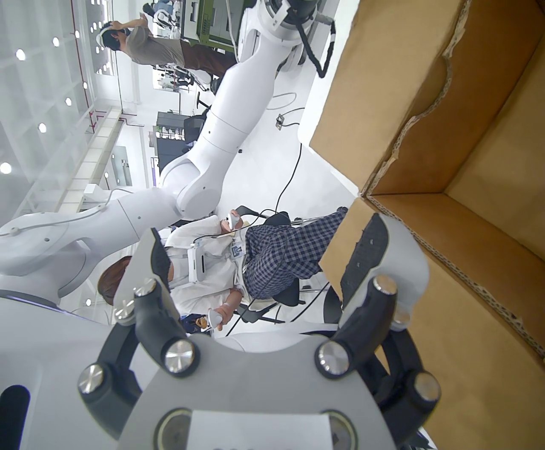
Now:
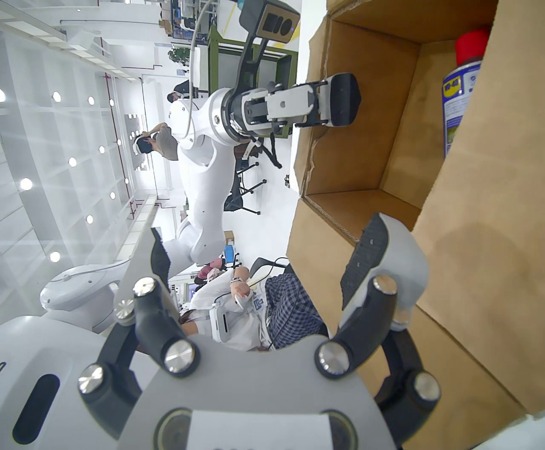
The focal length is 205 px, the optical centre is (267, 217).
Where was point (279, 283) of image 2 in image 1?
[261, 235]
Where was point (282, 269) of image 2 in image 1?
[265, 219]
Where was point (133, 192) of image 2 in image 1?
[92, 100]
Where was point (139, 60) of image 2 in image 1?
out of view
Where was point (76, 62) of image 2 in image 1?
out of view
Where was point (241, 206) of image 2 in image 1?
hidden
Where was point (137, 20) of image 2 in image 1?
out of view
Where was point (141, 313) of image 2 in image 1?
on the gripper
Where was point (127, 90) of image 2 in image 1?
out of view
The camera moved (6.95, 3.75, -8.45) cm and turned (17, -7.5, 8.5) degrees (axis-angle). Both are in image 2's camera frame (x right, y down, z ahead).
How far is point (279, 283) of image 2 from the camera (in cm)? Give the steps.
Match in image 1: (261, 235)
Lens distortion: small
With the camera's turn undone = (261, 235) rotated by (-17, 7.5, -8.5) degrees = (296, 299)
Disparity in x = 296 - 279 = 17 px
Pixels from centre = 296 - 267 = 29 px
Depth = (focal length * move right - pixels from centre * move ahead) / disparity = (205 * 6.95 - 29 * (-8.45)) / 17 = (1424.75 - (-245.05)) / 17 = 1669.8 / 17 = 98.2 cm
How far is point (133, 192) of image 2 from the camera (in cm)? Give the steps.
Match in image 1: (92, 100)
Lens distortion: too large to triangulate
Estimated depth ≈ 587.4 cm
